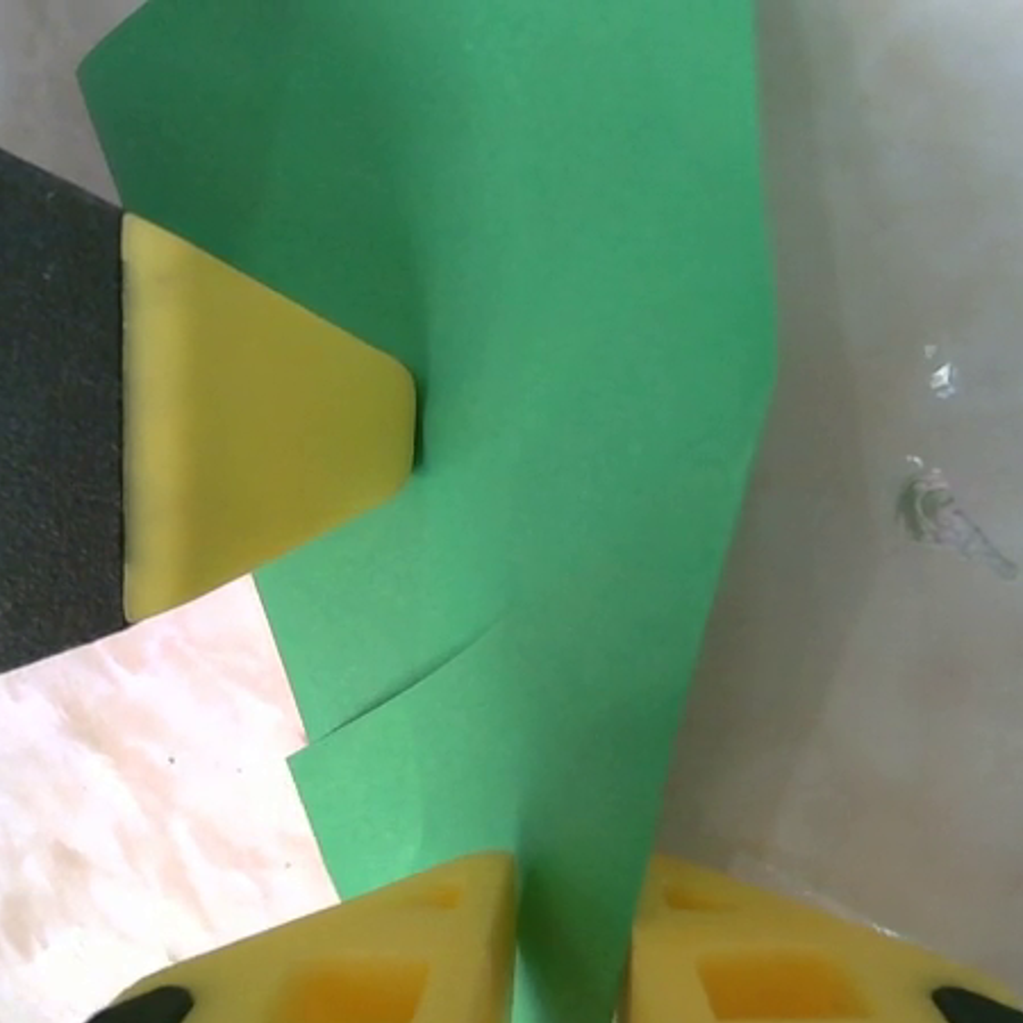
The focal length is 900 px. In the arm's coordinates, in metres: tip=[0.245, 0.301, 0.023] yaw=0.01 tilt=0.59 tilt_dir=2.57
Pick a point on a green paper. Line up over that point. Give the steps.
Green paper: pixel (505, 187)
Going straight down, the gripper lands at: (566, 892)
Offset right in the image ≈ -0.012 m
Offset up in the image ≈ 0.074 m
Image right, in the arm's axes = (cos(yaw), sin(yaw)) = (cos(0.01), sin(0.01)) = (1.000, 0.010)
Image up, in the arm's axes = (-sin(yaw), cos(yaw)) = (-0.010, 1.000)
Move = offset right × image right + offset up × image up = -0.012 × (1.000, 0.010) + 0.074 × (-0.010, 1.000) = (-0.013, 0.074) m
Goal = tip + move = (0.245, 0.301) + (-0.013, 0.074) = (0.232, 0.375) m
Distance to move = √((-0.013)² + 0.074²) = 0.075 m
Already lined up (within 0.02 m)? 0.075 ≥ 0.02, so no
